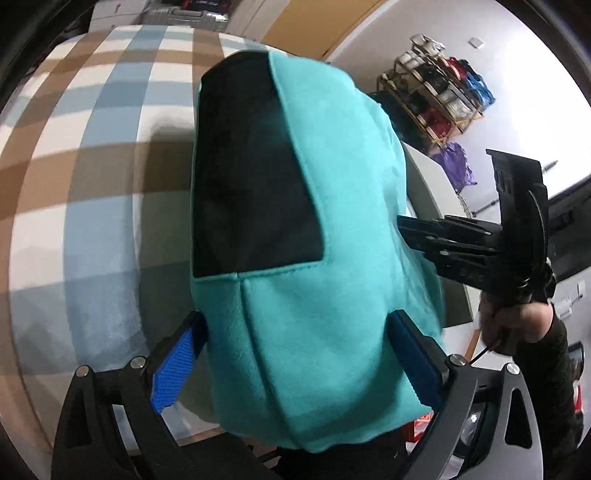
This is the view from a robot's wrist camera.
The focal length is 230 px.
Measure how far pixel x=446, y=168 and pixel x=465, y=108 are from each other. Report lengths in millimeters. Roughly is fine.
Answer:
411
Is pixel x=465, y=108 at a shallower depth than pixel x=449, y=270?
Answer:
No.
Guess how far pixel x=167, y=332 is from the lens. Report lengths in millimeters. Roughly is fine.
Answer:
126
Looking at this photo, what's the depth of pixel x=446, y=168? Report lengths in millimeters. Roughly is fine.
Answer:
1039
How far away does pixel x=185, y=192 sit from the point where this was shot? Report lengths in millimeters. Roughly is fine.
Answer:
162
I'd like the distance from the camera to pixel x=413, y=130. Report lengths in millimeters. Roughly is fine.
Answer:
1152
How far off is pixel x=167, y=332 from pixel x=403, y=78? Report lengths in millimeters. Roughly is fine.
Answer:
1667
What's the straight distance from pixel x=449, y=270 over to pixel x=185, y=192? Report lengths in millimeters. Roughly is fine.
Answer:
216
